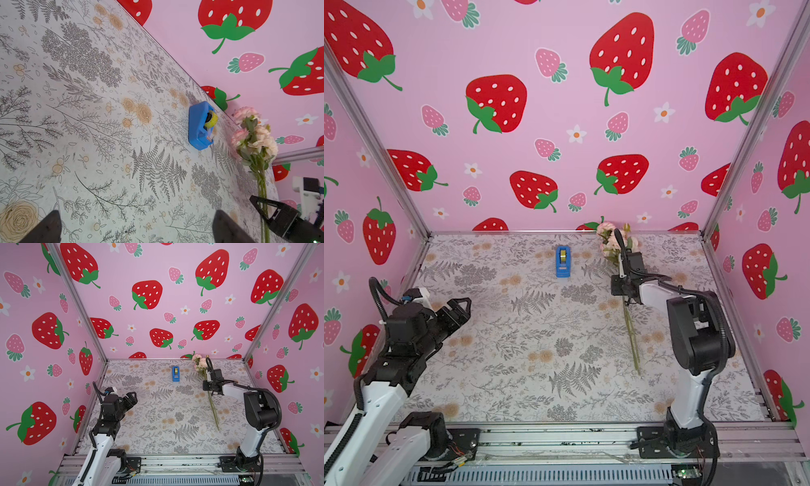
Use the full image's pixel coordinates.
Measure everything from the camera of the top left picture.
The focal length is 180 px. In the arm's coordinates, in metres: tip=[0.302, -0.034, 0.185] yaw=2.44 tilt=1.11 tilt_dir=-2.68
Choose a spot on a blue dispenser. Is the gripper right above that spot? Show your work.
Blue dispenser: pixel (201, 124)
Spot straight below the gripper: (52, 218)
Gap right in the image ≈ 0.294 m
Gap up in the image ≈ 0.186 m
Image right, in the arm's axes = (cos(yaw), sin(yaw)) = (cos(2.44), sin(2.44)) = (-0.764, 0.645)
Image up, in the arm's axes = (-sin(yaw), cos(yaw)) = (-0.645, -0.764)
Move = gap right * image right + gap up * image up = 0.294 * (-0.764, 0.645) + 0.186 * (-0.645, -0.764) = (-0.345, 0.048) m
New position = tip + move = (0.302, -0.034) + (-0.345, 0.048) = (-0.043, 0.014) m
Length of the move = sqrt((-0.345)^2 + 0.048^2) = 0.348 m
Lined up (within 0.02 m)? 0.348 >= 0.02, so no
